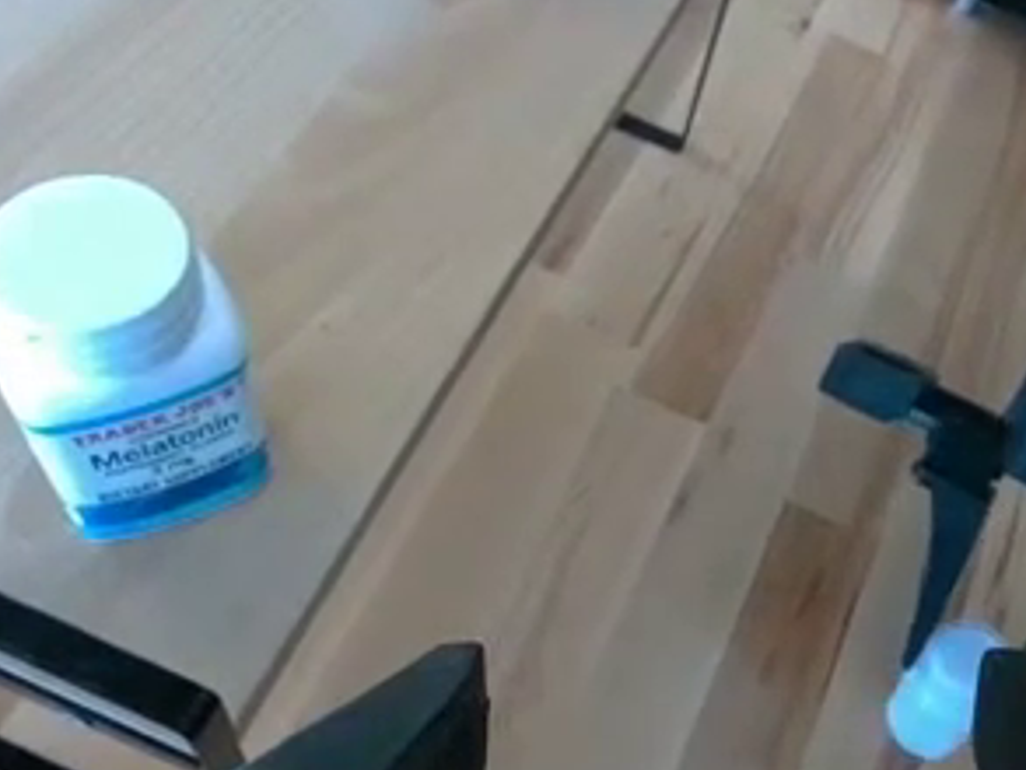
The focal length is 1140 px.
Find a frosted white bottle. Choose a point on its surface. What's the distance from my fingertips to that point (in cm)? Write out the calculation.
Where the fingertips would meet: at (757, 705), depth: about 11.0 cm
Frosted white bottle: at (110, 316), depth: about 21.5 cm
Forward = object depth - fingertip depth = 21.5 - 11.0 = 10.5 cm
Right of the fingertips: about -11.3 cm
Down from the fingertips: about -5.5 cm
Straight-line distance = sqrt(forward^2 + right^2 + down^2) = sqrt(10.5^2 + (-11.3)^2 + (-5.5)^2) = 16.4 cm
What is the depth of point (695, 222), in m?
0.567
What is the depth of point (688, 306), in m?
0.540
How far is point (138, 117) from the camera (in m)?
0.343
